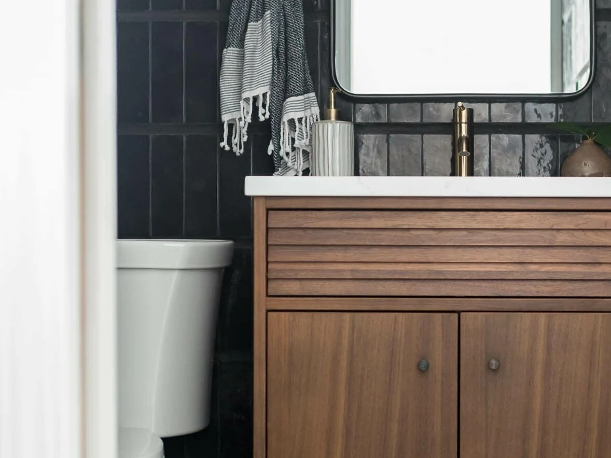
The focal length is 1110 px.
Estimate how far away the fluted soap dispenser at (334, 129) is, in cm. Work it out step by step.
Endpoints: (332, 87), (332, 176)
Real size ≈ 18.7 cm
Apparent size = 176 - 87 = 89 px
Depth = focal length * real size / apparent size = 1110 * 18.7 / 89 = 233.2 cm
